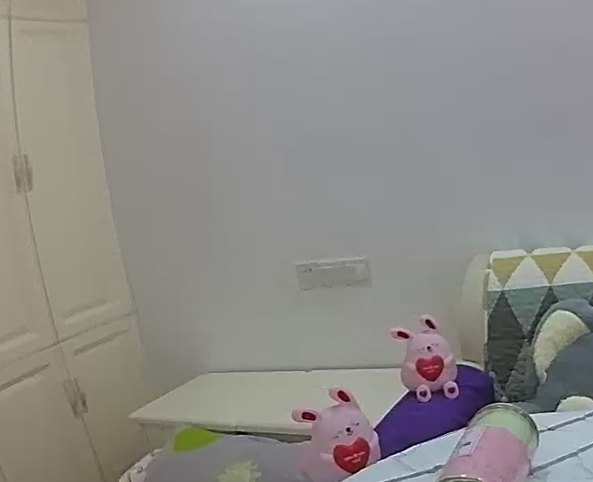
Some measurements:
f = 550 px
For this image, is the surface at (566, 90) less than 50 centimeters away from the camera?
no
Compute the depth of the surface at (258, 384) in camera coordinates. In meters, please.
It's 1.74 meters away.
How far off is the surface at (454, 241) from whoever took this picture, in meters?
1.41 meters or so.
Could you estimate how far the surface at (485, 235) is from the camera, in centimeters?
Roughly 136 centimeters.
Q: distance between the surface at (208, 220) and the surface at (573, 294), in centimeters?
Roughly 123 centimeters in a straight line.
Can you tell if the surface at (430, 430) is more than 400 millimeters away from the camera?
yes
